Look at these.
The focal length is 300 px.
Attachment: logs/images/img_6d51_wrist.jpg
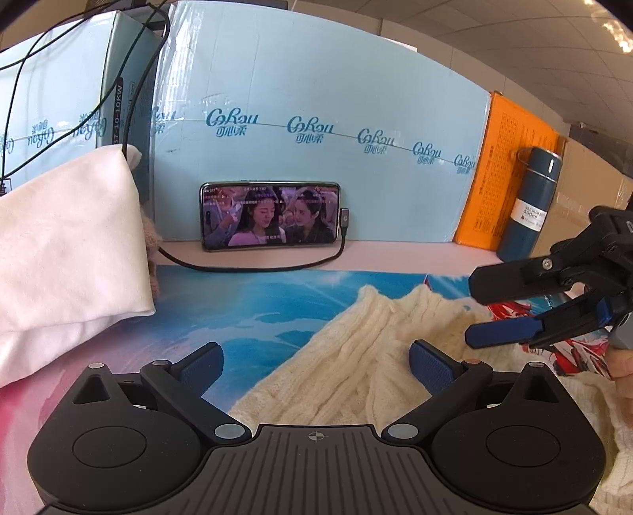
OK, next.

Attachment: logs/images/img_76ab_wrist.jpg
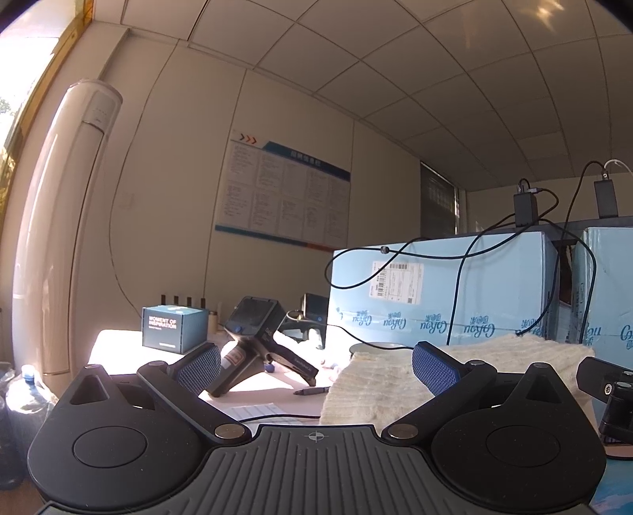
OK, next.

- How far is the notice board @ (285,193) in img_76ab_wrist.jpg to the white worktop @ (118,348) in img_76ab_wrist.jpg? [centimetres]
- approximately 187.0 cm
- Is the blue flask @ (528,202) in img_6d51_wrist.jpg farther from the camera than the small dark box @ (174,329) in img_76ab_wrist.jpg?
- no
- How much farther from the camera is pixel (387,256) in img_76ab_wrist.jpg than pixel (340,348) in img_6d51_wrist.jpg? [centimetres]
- 36.2 cm
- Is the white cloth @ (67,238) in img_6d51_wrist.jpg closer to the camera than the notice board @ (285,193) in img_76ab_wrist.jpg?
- yes
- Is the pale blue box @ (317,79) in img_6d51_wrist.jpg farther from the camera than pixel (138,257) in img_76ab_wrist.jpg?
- no
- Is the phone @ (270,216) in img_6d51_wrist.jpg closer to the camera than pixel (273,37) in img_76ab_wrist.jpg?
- yes
